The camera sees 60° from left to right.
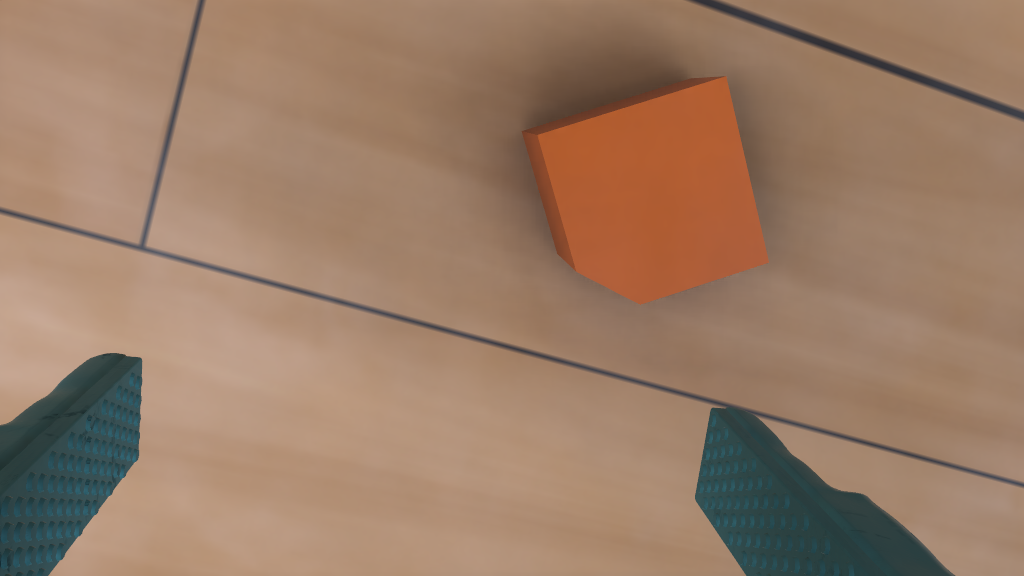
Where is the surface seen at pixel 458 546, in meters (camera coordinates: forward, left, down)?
(0.297, 0.018, 0.086)

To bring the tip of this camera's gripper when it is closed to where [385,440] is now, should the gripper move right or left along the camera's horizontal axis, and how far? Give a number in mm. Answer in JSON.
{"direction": "left", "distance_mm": 22}

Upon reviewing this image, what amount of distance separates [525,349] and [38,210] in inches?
5.92

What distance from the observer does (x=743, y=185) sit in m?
0.25

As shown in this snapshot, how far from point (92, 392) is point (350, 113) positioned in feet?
0.40

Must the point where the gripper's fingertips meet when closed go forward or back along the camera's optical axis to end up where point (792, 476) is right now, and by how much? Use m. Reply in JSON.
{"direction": "back", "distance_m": 0.032}

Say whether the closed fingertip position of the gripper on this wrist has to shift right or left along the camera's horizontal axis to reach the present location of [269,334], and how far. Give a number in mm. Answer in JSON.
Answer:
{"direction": "left", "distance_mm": 56}

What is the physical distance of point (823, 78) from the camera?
0.921 feet

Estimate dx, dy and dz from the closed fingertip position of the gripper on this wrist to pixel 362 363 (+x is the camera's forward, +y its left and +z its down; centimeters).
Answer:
(7.5, 2.9, -0.9)

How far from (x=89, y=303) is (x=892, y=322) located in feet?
0.84

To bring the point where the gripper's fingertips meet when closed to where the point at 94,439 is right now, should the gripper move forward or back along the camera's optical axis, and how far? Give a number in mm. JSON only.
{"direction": "back", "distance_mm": 38}

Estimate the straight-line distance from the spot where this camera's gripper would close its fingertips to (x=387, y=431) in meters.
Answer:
0.09

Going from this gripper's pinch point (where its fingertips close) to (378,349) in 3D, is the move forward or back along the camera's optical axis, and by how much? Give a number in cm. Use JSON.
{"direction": "forward", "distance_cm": 7.5}

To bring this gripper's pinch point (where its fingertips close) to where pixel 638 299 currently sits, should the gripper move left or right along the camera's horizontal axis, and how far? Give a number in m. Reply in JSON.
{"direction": "right", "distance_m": 0.055}

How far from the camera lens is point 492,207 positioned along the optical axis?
275mm

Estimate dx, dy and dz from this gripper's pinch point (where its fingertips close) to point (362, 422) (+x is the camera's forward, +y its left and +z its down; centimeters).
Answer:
(7.9, 2.9, 1.0)

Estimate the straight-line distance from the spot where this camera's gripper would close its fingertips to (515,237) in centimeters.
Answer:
9.0

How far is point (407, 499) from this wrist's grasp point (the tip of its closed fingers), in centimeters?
9.5

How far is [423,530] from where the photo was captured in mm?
294

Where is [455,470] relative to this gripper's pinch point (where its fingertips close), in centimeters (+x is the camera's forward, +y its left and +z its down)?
(8.7, 0.0, 2.7)
